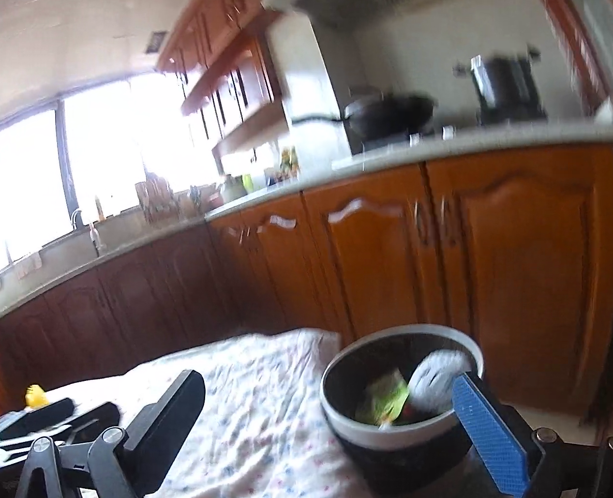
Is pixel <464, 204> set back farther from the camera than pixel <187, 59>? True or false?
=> False
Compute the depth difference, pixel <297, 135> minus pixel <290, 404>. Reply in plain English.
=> It's 1014 millimetres farther away.
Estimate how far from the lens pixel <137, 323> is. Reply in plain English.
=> 1411 millimetres.
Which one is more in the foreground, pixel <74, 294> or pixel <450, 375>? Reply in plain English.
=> Pixel <450, 375> is in front.
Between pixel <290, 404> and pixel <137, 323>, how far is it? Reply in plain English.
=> The distance is about 1415 millimetres.
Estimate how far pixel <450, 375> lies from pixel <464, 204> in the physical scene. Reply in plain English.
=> approx 445 millimetres
